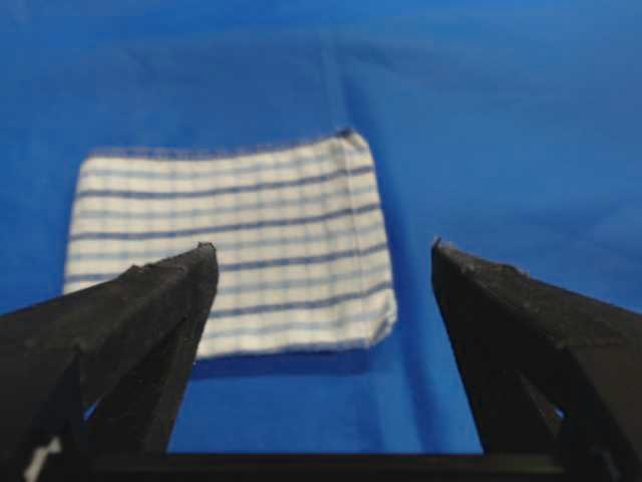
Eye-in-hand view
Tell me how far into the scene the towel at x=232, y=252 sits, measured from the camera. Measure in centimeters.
Approx. 37.1 cm.

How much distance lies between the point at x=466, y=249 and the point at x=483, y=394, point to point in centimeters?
Approx. 24.7 cm.

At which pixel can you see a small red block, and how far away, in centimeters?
There isn't a small red block in this view.

